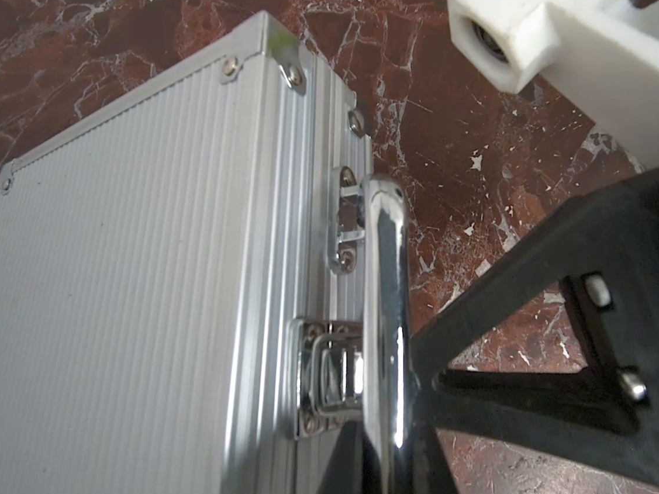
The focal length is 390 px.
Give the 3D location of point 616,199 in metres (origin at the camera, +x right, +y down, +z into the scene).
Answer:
(0.065, -0.010, 0.080)

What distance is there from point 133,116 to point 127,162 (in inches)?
0.76

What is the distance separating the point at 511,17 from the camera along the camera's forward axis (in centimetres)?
9.6

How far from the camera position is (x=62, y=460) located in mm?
131

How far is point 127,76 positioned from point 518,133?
0.988ft

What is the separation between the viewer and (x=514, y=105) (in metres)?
0.28

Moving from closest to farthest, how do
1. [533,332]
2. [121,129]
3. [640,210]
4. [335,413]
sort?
[640,210] → [335,413] → [121,129] → [533,332]

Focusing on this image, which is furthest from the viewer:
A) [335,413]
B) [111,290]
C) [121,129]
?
[121,129]

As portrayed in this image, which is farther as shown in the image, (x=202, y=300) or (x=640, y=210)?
(x=202, y=300)

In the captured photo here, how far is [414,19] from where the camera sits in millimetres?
309

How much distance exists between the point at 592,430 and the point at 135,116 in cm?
17.5

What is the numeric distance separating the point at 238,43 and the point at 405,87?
0.20 meters

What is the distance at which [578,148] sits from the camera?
27.0cm

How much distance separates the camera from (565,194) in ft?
0.86

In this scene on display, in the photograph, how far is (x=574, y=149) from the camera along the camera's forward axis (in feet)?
0.89

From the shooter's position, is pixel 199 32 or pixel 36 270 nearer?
pixel 36 270

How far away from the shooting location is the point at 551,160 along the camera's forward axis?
27.0 cm

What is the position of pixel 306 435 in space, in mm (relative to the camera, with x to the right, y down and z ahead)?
(-5, 41, 98)

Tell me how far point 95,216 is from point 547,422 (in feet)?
0.52

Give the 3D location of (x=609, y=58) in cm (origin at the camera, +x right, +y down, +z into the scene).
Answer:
(7.2, -4.6, 8.9)

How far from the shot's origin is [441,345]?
11.0cm

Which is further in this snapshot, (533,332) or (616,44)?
(533,332)

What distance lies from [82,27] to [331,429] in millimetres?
364
